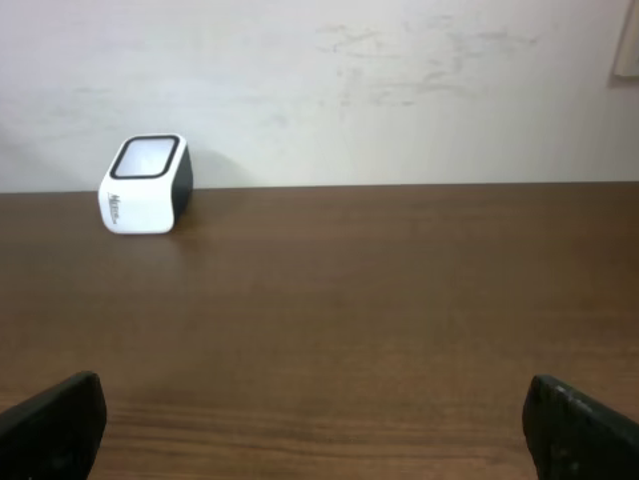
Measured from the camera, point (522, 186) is 601 mm away.
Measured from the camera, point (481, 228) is 502 mm away.
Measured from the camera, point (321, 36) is 527 mm away.
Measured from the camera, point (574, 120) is 558 mm away.
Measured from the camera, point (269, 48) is 539 mm away.
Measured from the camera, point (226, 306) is 397 mm away.
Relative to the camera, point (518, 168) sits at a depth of 595 mm.
